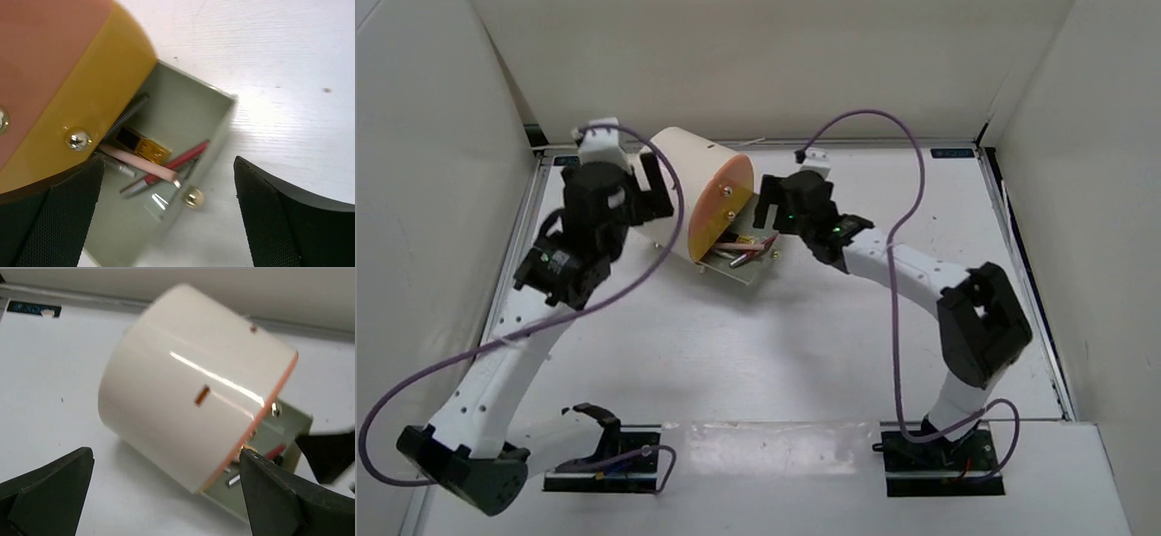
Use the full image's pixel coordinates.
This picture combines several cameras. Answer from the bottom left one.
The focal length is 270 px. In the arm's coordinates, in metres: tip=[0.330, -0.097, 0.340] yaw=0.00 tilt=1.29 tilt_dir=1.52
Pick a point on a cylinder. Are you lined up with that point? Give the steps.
Cylinder: at (165, 415)
Where the gripper would land, going straight down: (141, 510)
Error right in the picture ≈ 0.013 m
Error up in the picture ≈ 0.076 m
Picture right, in the arm's axes = (cos(yaw), sin(yaw)) = (cos(0.00), sin(0.00)) = (1.000, 0.000)
Picture up, in the arm's axes = (-sin(yaw), cos(yaw)) = (0.000, 1.000)
Move = error right × picture right + error up × picture up = 0.013 × (1.000, 0.000) + 0.076 × (0.000, 1.000) = (0.013, 0.076) m
Target = tip + move = (0.330, -0.097) + (0.013, 0.076) = (0.343, -0.021) m
Length of the move = √(0.013² + 0.076²) = 0.077 m
Lined up (within 0.02 m)? 0.077 ≥ 0.02, so no
